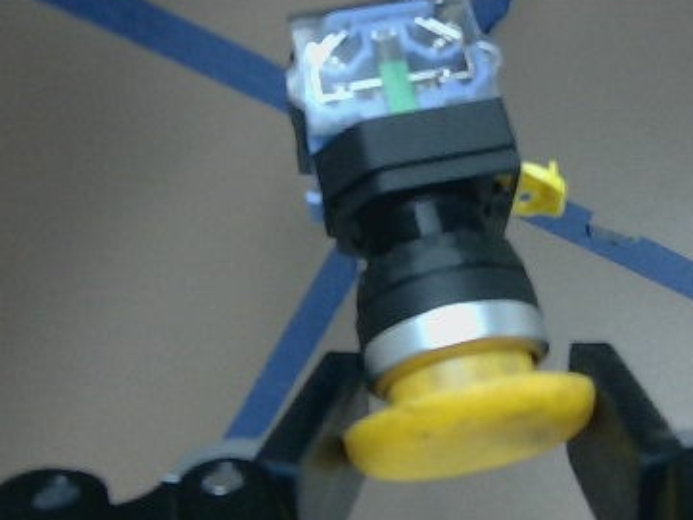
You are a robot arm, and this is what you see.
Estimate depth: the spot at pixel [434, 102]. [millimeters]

149 mm

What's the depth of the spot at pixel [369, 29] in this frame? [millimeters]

155 mm

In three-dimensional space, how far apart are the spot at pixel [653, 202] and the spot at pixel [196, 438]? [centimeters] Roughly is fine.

14 cm

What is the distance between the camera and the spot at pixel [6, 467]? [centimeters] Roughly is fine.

24 cm

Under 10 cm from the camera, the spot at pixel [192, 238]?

No

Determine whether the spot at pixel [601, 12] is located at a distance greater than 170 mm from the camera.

Yes

